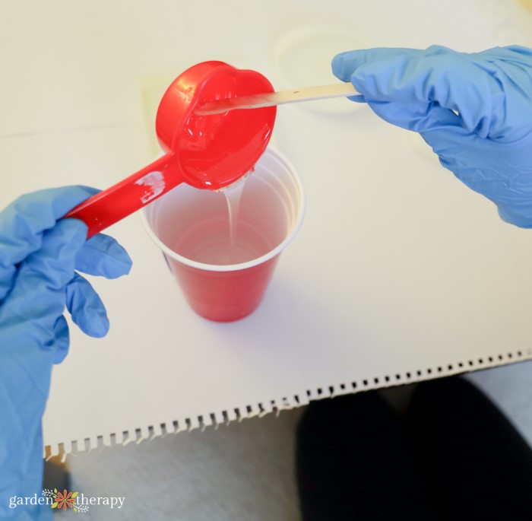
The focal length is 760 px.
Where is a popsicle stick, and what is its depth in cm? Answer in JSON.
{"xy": [277, 97], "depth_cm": 41.1}
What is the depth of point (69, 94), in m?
0.61
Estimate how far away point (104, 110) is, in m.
0.60
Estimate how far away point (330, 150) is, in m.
0.61
